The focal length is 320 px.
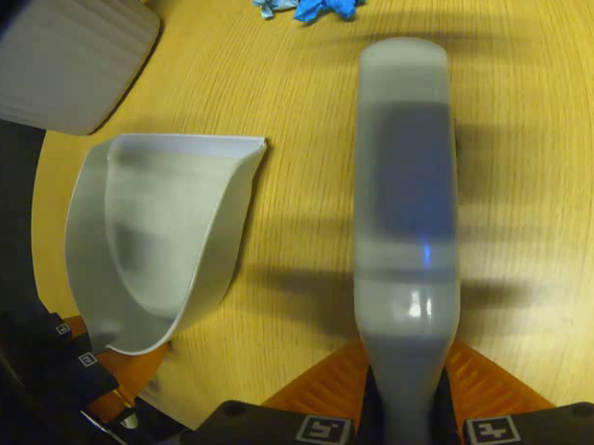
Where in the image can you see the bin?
(60, 55)

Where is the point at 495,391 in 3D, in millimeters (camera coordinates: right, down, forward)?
(61, 69, 74)

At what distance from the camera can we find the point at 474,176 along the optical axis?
0.125 m

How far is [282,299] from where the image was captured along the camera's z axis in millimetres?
174

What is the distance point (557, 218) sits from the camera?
105mm

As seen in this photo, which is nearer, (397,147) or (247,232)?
(397,147)

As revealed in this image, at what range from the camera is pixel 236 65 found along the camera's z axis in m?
0.198

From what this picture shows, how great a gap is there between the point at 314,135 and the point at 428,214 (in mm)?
98

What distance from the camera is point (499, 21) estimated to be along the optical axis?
11.4 centimetres

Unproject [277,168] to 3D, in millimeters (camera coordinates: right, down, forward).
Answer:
(-12, -35, 176)

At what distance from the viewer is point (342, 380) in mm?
102

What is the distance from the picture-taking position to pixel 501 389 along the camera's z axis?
2.91 inches

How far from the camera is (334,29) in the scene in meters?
0.163

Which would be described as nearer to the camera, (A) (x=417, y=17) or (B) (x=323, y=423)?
(B) (x=323, y=423)

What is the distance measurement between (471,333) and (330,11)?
0.242 m

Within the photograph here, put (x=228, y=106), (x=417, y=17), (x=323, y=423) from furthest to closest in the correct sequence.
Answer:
(x=228, y=106), (x=417, y=17), (x=323, y=423)

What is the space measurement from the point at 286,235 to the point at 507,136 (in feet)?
0.430

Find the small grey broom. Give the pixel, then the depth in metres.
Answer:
(407,184), 0.092 metres

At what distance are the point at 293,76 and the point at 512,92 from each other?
131 millimetres
